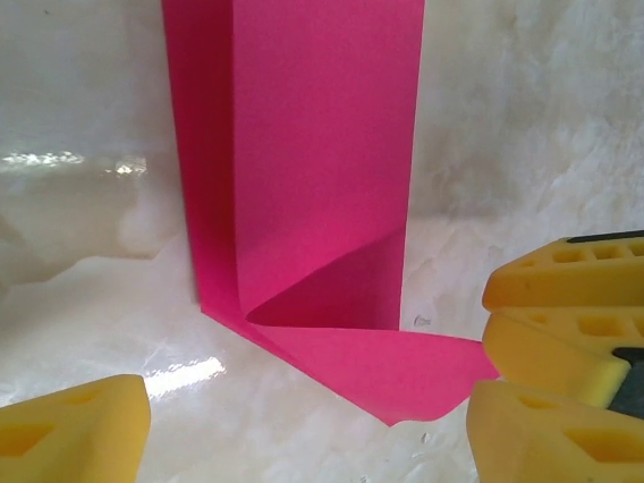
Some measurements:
Tell me the distance from the viewpoint to the spot at pixel (420, 115). No need to be exact. Close to 0.19 meters.
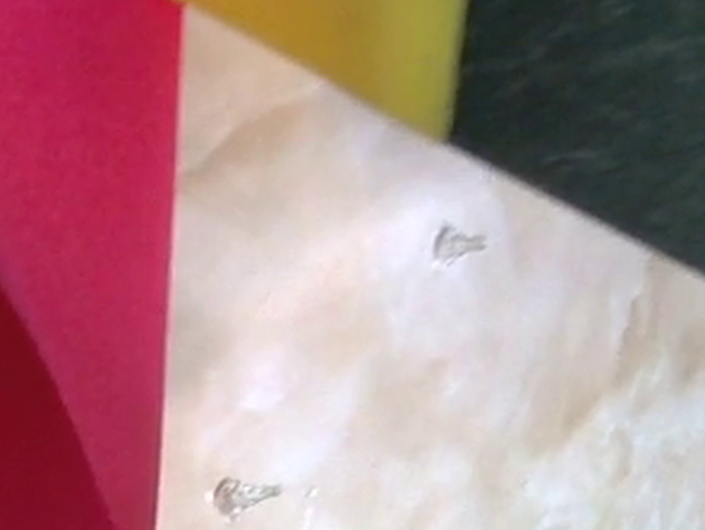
Tell me the distance from the viewpoint to the spot at pixel (154, 257). No need to be exact. Close to 0.11 meters.
